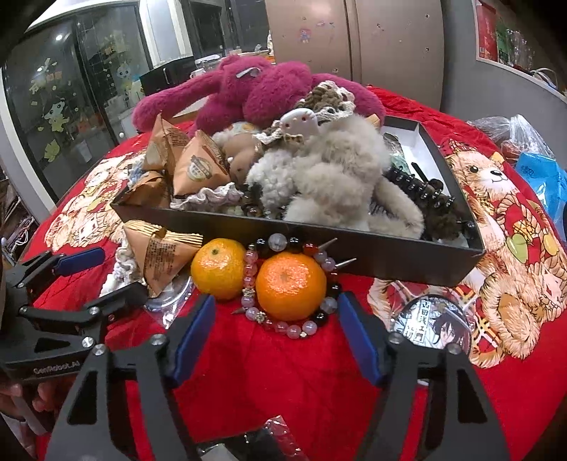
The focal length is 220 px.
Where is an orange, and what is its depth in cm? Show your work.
Position in the image: (290, 282)
Edge pixels: (255, 282), (325, 291)
Size in the image = sqrt((325 - 255)^2 + (291 - 282)^2) = 71 px
Actual size: about 3.8 cm
Distance = focal length * actual size / size in the image = 220 * 3.8 / 71 = 11.8 cm
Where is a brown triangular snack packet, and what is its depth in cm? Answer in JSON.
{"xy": [162, 251], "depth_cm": 12.9}
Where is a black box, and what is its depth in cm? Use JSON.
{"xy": [382, 256], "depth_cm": 11.2}
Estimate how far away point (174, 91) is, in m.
0.15
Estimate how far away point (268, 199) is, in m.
0.13
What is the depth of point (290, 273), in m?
0.11
